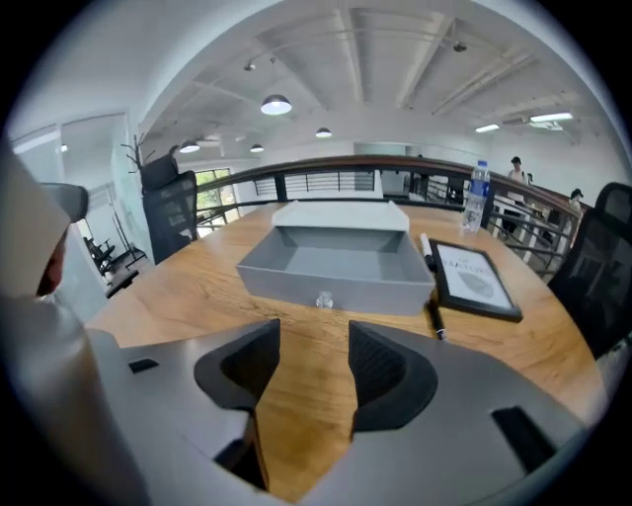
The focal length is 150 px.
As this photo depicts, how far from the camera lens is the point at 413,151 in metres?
4.773

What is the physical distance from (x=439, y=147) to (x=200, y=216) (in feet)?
31.827

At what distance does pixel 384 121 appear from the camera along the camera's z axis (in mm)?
4213

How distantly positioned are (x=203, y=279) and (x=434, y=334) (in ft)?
1.268

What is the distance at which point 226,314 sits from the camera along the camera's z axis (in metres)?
0.183

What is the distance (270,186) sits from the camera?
616.8 cm

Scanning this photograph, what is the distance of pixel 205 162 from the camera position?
4.219 metres

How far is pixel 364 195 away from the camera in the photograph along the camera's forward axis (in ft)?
18.860

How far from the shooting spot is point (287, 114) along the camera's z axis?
447.3 centimetres

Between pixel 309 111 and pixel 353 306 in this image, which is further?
pixel 309 111

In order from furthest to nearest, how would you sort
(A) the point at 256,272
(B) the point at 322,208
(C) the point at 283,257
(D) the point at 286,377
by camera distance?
(B) the point at 322,208, (C) the point at 283,257, (A) the point at 256,272, (D) the point at 286,377

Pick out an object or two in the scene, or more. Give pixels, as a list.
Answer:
- small clear knob (323, 300)

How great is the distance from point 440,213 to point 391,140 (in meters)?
6.164

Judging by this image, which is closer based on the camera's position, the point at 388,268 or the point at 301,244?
the point at 388,268

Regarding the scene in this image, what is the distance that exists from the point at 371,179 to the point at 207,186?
6.137 m

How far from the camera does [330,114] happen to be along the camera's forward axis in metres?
4.478

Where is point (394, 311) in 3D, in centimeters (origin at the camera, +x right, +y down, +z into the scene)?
(9.7, 7.6, 16.6)

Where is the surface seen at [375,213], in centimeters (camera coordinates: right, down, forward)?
(11.8, -7.3, 28.2)
